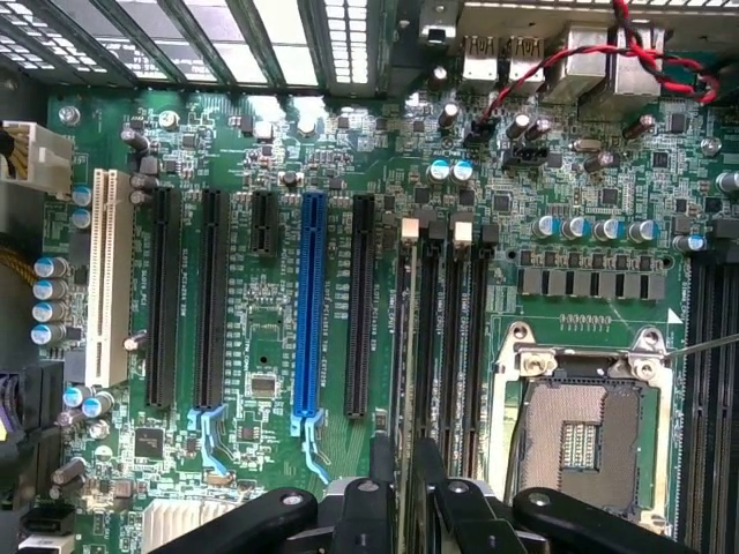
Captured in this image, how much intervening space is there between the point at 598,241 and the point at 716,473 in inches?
4.36

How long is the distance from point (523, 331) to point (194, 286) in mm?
140

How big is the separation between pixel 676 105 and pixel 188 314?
0.225 meters

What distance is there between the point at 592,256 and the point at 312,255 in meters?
0.118

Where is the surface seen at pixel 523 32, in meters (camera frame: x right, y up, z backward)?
(0.059, 0.095, -0.171)

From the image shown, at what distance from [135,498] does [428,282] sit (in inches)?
6.11

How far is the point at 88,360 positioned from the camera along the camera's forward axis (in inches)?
6.99

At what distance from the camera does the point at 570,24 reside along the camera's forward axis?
0.162m

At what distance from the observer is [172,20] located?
0.140 meters

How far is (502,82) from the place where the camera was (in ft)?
0.598

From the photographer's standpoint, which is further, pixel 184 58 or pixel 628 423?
pixel 628 423

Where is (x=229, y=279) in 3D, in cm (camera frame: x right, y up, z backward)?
(-5.9, 0.1, -19.2)

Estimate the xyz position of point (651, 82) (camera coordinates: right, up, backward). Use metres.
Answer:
(0.102, 0.072, -0.162)

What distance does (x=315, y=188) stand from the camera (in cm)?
19.2

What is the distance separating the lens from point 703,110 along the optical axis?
0.191 m

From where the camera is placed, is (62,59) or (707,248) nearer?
(62,59)

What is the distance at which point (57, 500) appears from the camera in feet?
0.626

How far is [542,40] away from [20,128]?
199mm

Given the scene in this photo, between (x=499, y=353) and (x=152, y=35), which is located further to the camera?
(x=499, y=353)

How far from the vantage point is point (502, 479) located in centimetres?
19.1

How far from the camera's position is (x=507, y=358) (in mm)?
191
